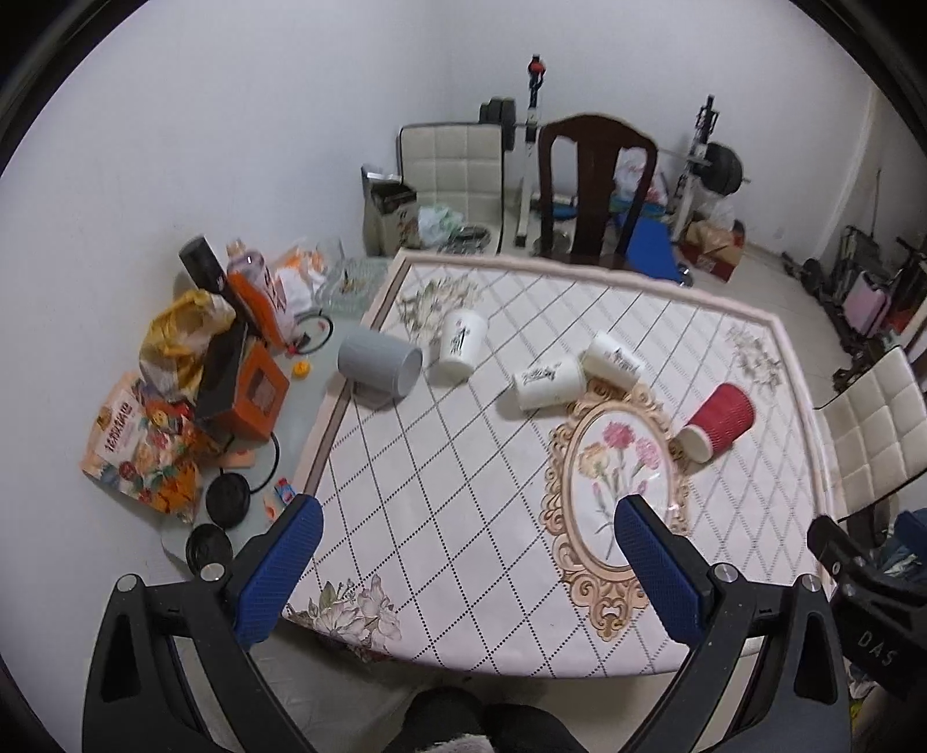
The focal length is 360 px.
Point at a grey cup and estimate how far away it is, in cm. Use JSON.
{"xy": [380, 368], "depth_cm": 48.1}
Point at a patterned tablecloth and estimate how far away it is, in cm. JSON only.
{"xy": [464, 492], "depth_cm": 45.2}
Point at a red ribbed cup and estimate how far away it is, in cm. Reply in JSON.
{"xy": [719, 421], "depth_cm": 41.0}
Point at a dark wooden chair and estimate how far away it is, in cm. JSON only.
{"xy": [597, 191], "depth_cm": 104.8}
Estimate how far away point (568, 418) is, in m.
0.50
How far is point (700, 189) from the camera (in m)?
1.57
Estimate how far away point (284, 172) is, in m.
0.62
